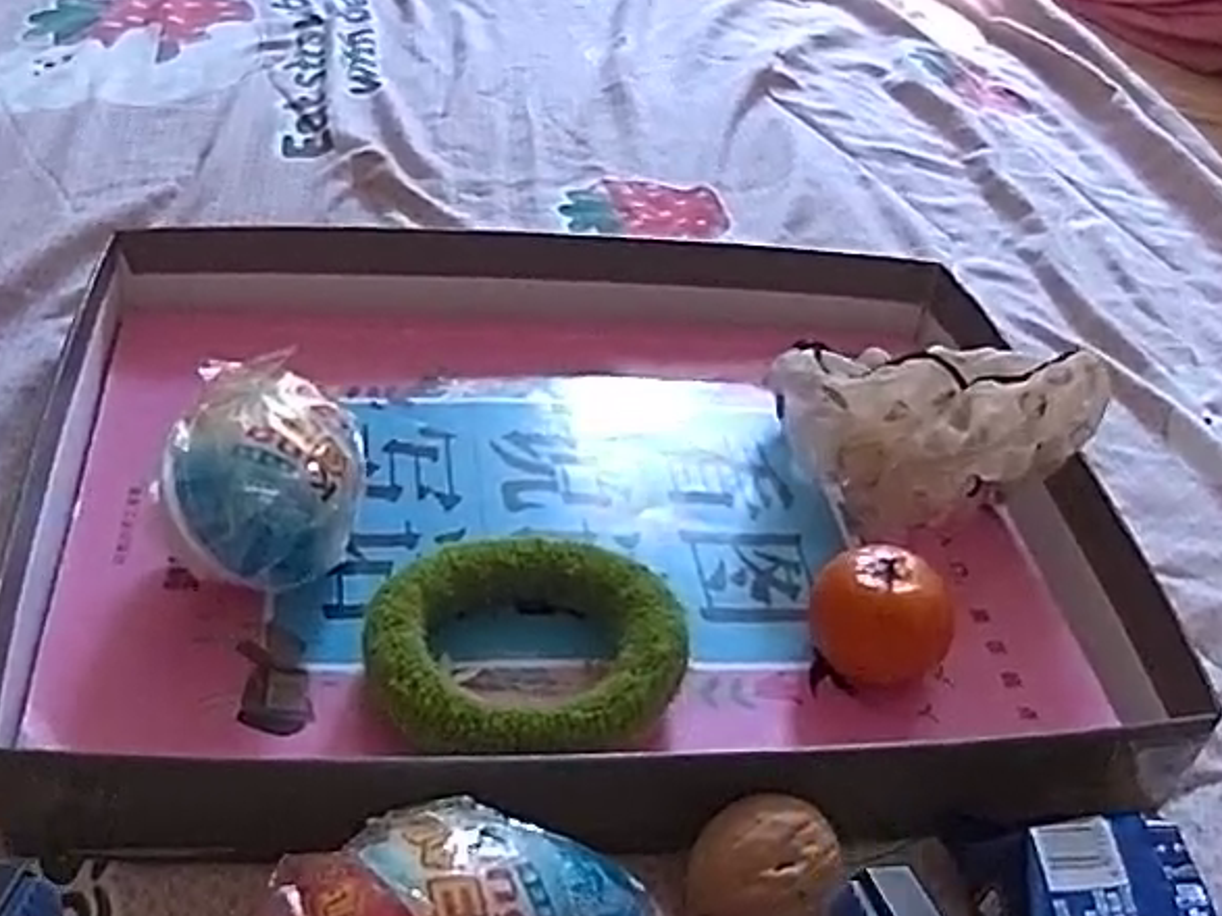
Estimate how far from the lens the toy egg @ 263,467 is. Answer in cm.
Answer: About 30.0cm from the camera.
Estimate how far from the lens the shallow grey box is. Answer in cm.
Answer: About 26.3cm from the camera.
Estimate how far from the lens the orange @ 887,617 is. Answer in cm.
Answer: About 30.7cm from the camera.
